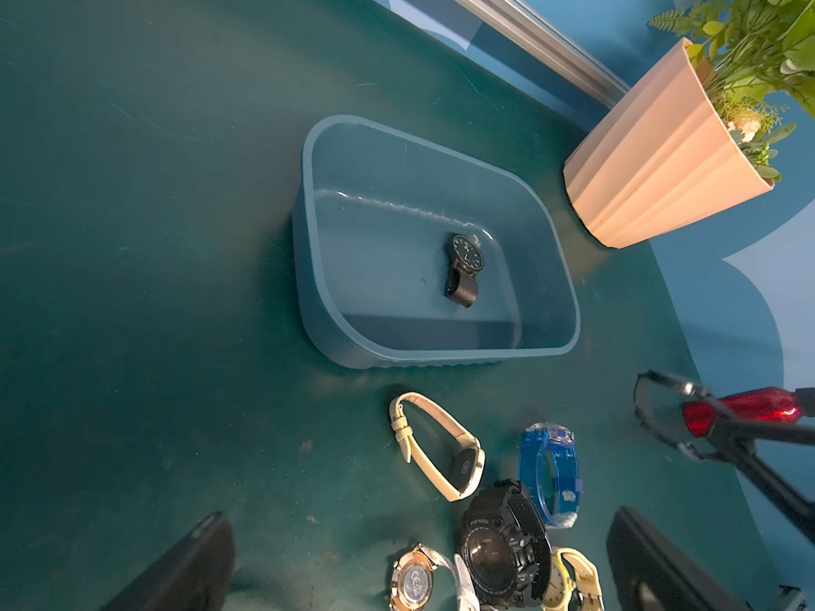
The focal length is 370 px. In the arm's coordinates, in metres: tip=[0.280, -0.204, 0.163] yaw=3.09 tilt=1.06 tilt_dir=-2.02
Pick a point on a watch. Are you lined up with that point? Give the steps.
Watch: at (456, 486)
Spot straight below the gripper: (267, 499)
Offset right in the image ≈ 0.121 m
Offset up in the image ≈ 0.006 m
Image right, in the arm's axes = (cos(yaw), sin(yaw)) = (cos(3.09), sin(3.09)) = (-0.999, 0.052)
Image up, in the arm's axes = (-sin(yaw), cos(yaw)) = (-0.052, -0.999)
Move = offset right · image right + offset up · image up = 0.121 · (-0.999, 0.052) + 0.006 · (-0.052, -0.999) = (-0.121, 0.000) m
Target = tip + move = (0.280, -0.204) + (-0.121, 0.000) = (0.159, -0.204) m
Length of the move = √((-0.121)² + 0.000²) = 0.121 m
Lined up (within 0.02 m)? 0.121 ≥ 0.02, so no
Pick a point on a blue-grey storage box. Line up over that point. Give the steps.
Blue-grey storage box: at (389, 193)
Spot straight below the gripper: (267, 499)
Offset right in the image ≈ 0.058 m
Offset up in the image ≈ 0.216 m
Image right, in the arm's axes = (cos(yaw), sin(yaw)) = (cos(3.09), sin(3.09)) = (-0.999, 0.052)
Image up, in the arm's axes = (-sin(yaw), cos(yaw)) = (-0.052, -0.999)
Move = offset right · image right + offset up · image up = 0.058 · (-0.999, 0.052) + 0.216 · (-0.052, -0.999) = (-0.069, -0.213) m
Target = tip + move = (0.280, -0.204) + (-0.069, -0.213) = (0.211, -0.417) m
Length of the move = √((-0.069)² + (-0.213)²) = 0.224 m
Lined up to begin with (within 0.02 m)? 0.224 ≥ 0.02, so no
